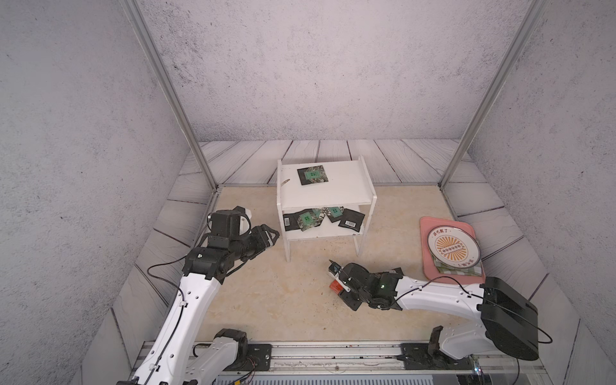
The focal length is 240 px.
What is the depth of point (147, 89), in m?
0.795
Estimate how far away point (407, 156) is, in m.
1.155
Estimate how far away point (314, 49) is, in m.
0.820
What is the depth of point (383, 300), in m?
0.589
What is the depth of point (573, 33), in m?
0.634
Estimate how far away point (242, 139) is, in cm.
107.9
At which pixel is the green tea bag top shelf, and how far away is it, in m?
(314, 174), 0.800 m
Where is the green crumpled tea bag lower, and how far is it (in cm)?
(312, 218), 88.7 cm
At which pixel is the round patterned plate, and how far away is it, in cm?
(452, 246), 98.6 cm
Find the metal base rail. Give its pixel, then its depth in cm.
(293, 363), 73.9 cm
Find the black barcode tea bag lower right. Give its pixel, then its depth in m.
(349, 219), 0.883 m
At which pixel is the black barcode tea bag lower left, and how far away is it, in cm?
(290, 220), 89.1 cm
